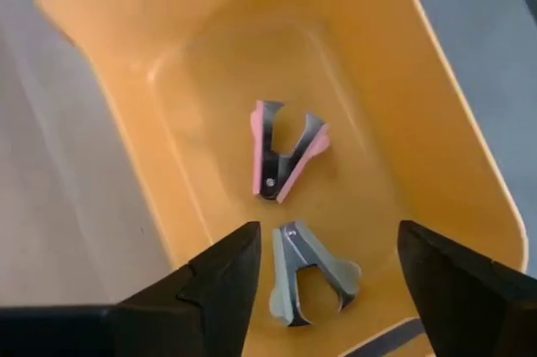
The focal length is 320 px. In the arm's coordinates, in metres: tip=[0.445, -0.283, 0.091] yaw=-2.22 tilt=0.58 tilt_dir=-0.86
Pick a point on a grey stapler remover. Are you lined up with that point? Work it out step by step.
Grey stapler remover: at (293, 254)
Going straight down, the gripper lands at: (306, 237)
Error right in the image ≈ -0.008 m
Error up in the image ≈ -0.008 m
Image right, in the arm's axes = (cos(yaw), sin(yaw)) = (cos(-2.22), sin(-2.22)) = (-0.605, -0.797)
Image up, in the arm's axes = (-sin(yaw), cos(yaw)) = (0.797, -0.605)
Move = error right · image right + error up · image up = -0.008 · (-0.605, -0.797) + (-0.008) · (0.797, -0.605) = (-0.002, 0.011) m
Goal = tip + move = (0.445, -0.283) + (-0.002, 0.011) = (0.443, -0.272) m
Length of the move = √((-0.002)² + 0.011²) = 0.011 m
Lined up (within 0.02 m)? 0.011 < 0.02, so yes
